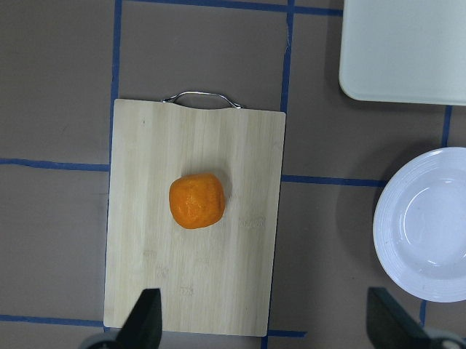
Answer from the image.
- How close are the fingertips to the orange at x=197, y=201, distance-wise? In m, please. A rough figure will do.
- The gap is 0.26m.
